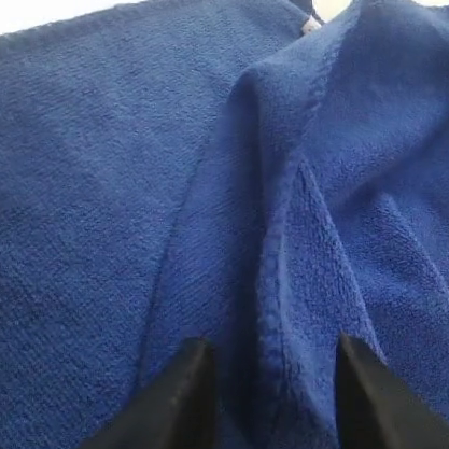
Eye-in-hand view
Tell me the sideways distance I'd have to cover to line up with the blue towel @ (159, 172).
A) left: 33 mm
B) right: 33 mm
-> A) left: 33 mm
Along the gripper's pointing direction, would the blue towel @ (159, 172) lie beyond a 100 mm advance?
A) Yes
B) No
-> B) No
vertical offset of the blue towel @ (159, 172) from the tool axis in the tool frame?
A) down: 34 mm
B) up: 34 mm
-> B) up: 34 mm
